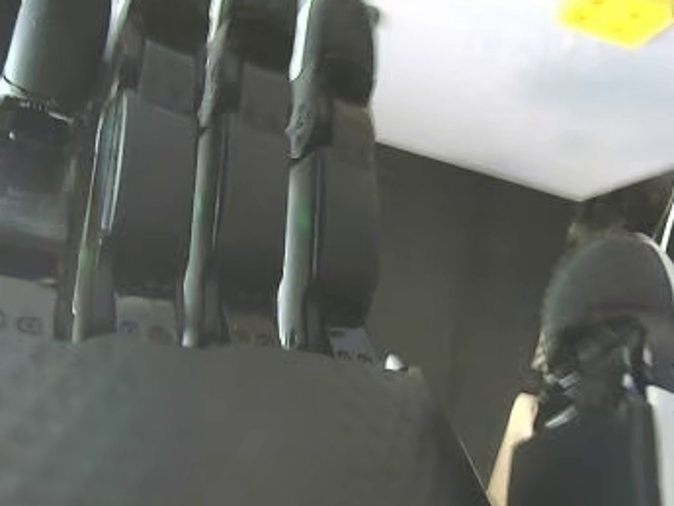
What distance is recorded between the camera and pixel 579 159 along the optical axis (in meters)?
0.617

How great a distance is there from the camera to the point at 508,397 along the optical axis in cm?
117.4

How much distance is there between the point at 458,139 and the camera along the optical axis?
2.206ft

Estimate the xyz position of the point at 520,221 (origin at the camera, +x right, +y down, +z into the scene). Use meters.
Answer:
(0.309, -0.051, 1.103)

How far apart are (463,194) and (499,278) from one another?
0.170 meters

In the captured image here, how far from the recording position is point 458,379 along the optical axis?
1.115 meters

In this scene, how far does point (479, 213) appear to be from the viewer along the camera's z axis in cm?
106.3

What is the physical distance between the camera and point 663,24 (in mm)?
337

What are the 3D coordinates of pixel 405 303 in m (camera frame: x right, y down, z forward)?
(0.109, 0.082, 1.038)

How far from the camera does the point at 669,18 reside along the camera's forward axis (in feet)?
1.085

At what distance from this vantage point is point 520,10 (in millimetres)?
378

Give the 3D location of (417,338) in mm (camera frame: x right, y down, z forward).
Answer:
(131, 142, 1061)

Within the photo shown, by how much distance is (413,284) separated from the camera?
3.400 feet
